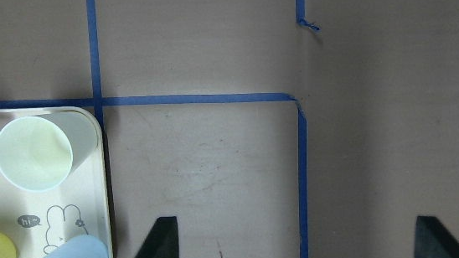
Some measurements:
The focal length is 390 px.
- the small rabbit drawing at pixel 63,221 left/right of gripper: Left.
- depth of the small rabbit drawing at pixel 63,221: 47.8 cm.
